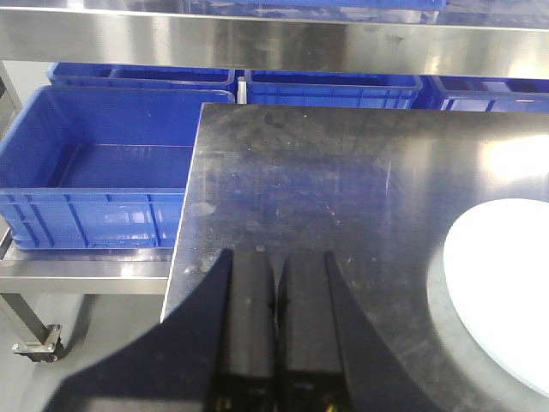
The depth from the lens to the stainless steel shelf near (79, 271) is 78.1 centimetres.
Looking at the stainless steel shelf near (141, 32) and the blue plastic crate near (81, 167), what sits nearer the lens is the stainless steel shelf.
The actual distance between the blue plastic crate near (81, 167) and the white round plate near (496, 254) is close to 85.5 centimetres.
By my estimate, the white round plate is 36.1 centimetres from the camera.
